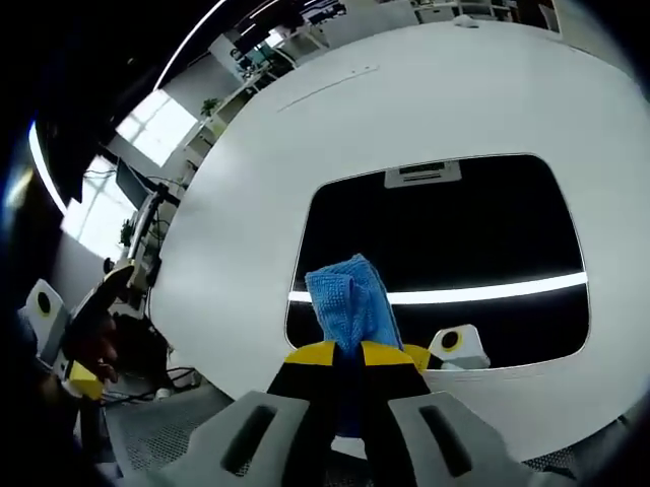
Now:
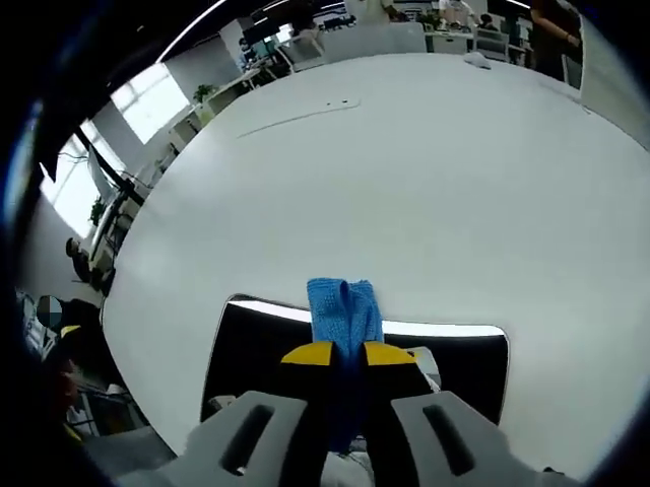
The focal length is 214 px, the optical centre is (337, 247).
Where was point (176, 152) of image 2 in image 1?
[195, 167]
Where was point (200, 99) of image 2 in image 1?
[208, 113]
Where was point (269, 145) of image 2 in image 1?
[309, 106]
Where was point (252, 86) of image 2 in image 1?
[257, 90]
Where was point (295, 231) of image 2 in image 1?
[357, 137]
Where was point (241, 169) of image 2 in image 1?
[289, 126]
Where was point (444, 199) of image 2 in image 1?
[460, 100]
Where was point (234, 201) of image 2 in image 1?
[292, 143]
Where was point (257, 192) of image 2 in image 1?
[313, 130]
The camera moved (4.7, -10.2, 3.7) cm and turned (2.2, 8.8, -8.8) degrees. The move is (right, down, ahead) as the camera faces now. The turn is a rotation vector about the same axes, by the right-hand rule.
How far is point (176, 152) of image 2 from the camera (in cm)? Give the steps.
Same point in image 1: (195, 167)
Lens distortion: too large to triangulate
Depth by eye ≈ 344.2 cm
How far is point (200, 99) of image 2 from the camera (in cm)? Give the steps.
Same point in image 1: (208, 113)
Lens distortion: too large to triangulate
Depth by eye ≈ 277.8 cm
